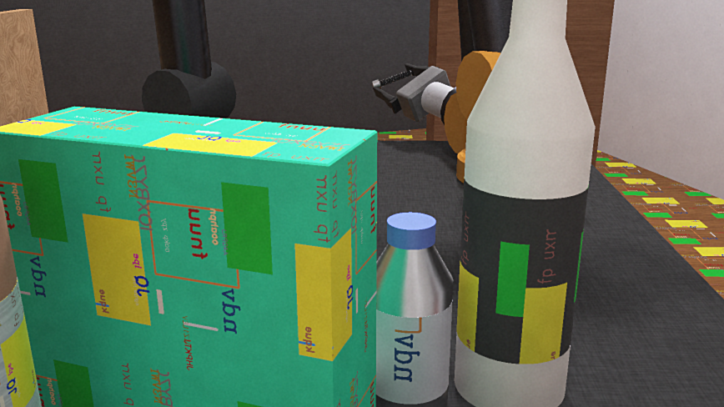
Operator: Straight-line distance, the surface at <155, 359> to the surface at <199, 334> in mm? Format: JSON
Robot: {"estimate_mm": 34}
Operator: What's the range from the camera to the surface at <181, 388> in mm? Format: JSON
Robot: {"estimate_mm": 345}
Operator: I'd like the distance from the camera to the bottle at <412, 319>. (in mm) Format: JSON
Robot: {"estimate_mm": 417}
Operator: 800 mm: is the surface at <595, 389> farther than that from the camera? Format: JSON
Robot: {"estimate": false}
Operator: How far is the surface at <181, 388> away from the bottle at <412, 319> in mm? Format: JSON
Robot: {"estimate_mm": 142}
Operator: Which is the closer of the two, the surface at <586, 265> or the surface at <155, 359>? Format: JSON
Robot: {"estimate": "surface at <155, 359>"}
